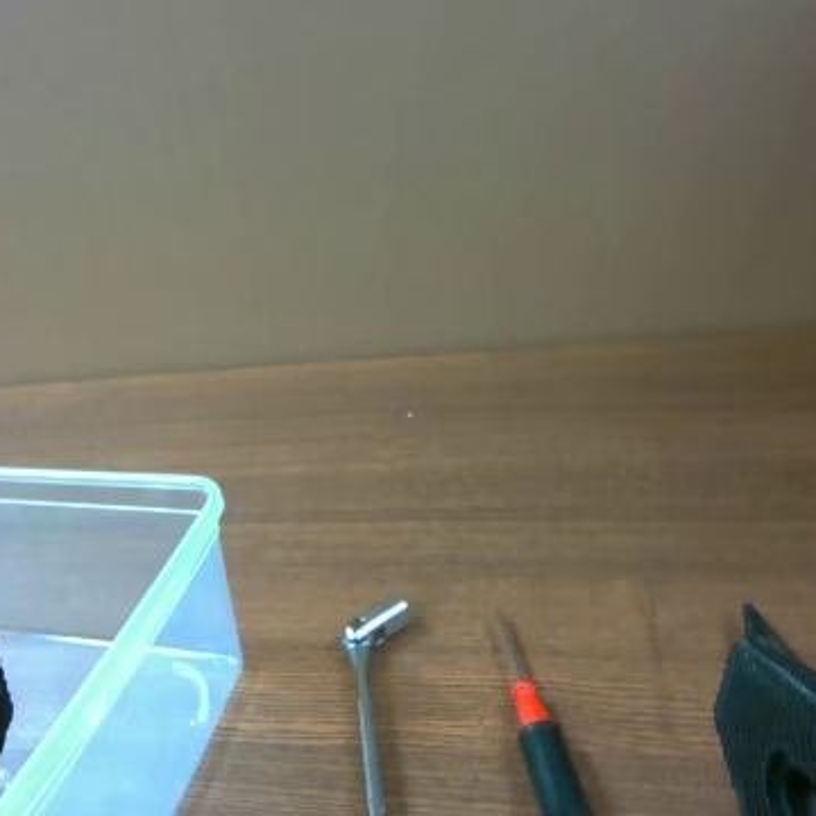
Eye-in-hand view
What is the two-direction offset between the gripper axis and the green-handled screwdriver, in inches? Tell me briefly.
Translate 2.6 inches to the right and 6.3 inches down.
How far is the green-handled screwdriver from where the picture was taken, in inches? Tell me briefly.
Its depth is about 11.0 inches.
